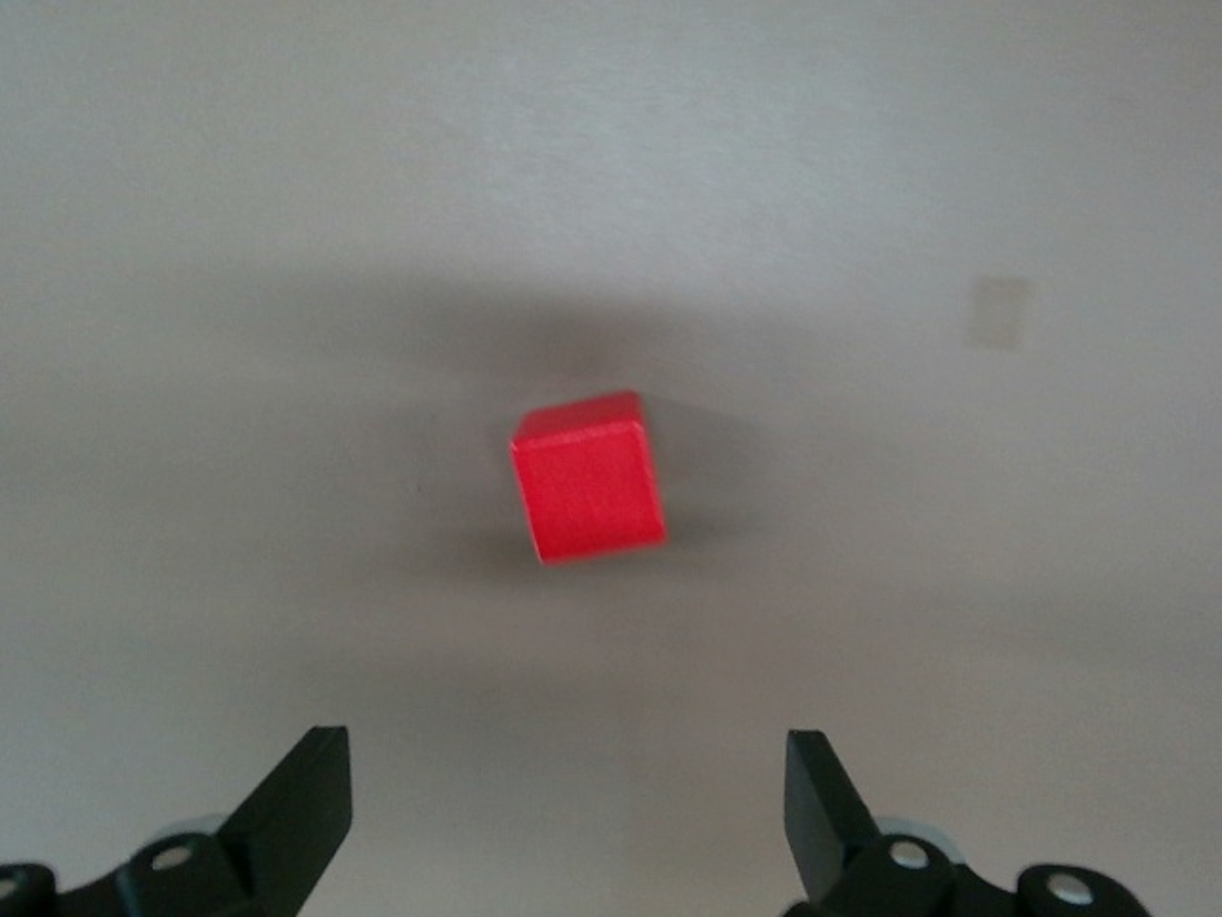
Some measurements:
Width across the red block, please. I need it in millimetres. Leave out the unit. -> 49
